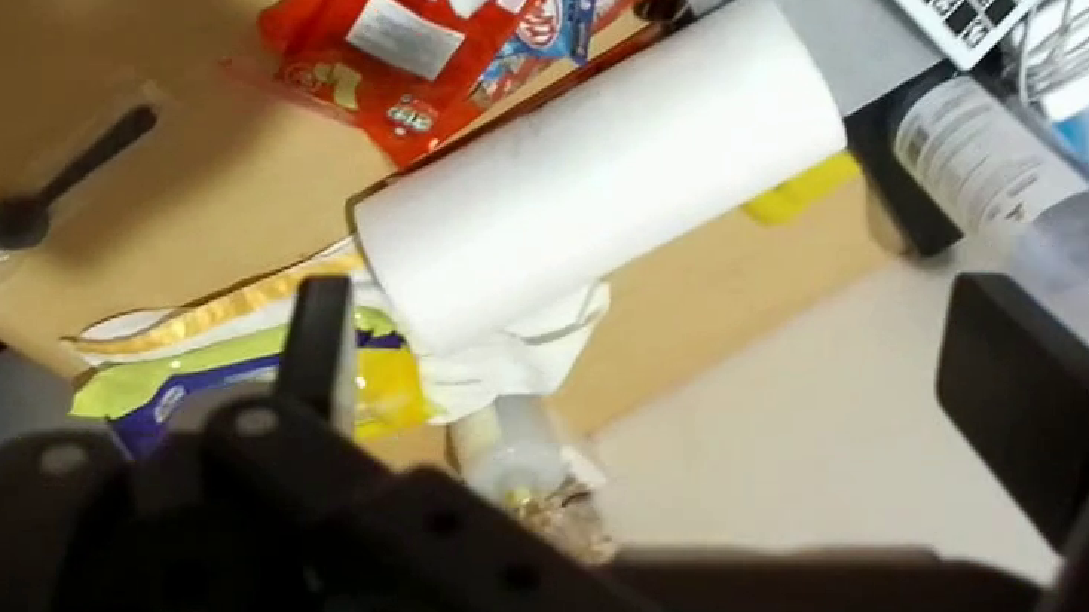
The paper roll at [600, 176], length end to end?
28.0 cm

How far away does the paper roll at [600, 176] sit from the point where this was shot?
63.5 cm

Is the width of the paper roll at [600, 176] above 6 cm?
yes

